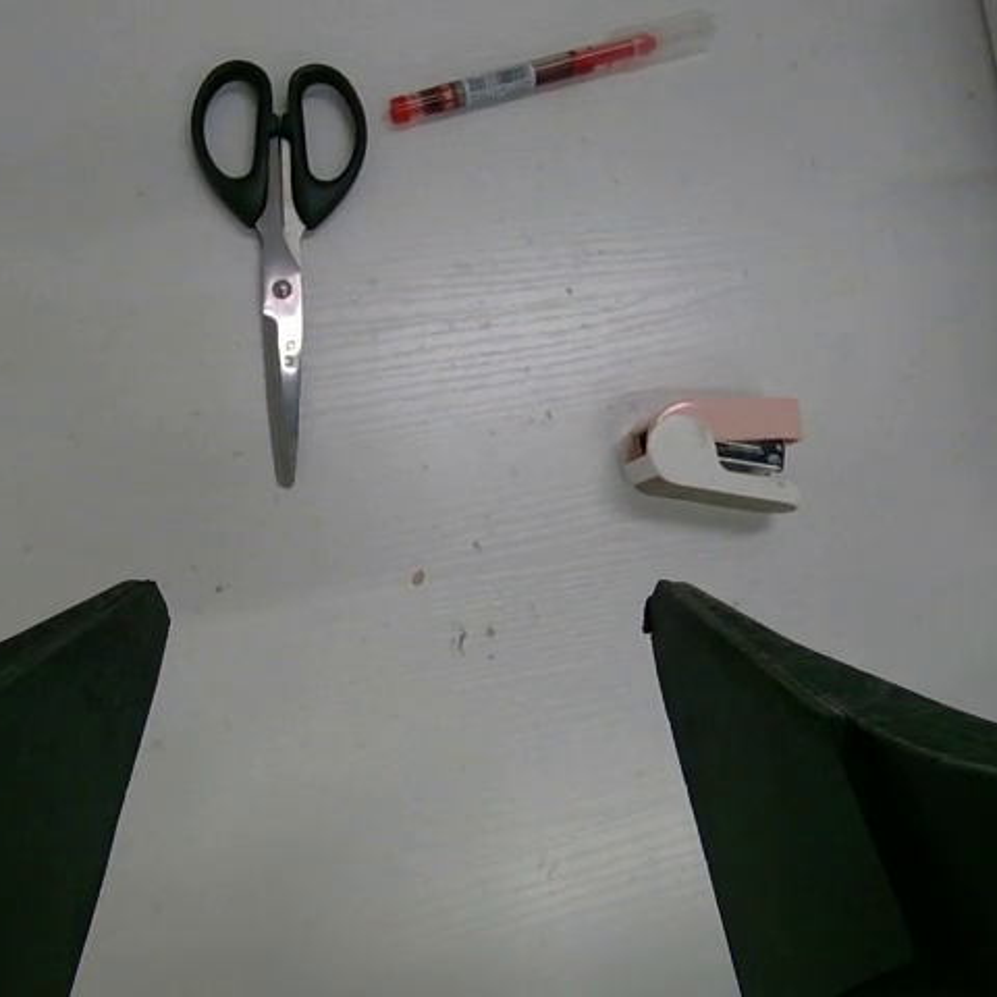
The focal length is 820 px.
(1) Along the gripper's pointing direction, how far is the fingertip plane from the thin red pen @ (526, 77)?
Solution: 24.8 cm
(2) Give the straight-line distance between the white-pink eraser @ (717, 451) and the tool tip.
Solution: 18.4 cm
(3) Which direction, left or right, aligns the end effector with the thin red pen @ (526, 77)?
Solution: right
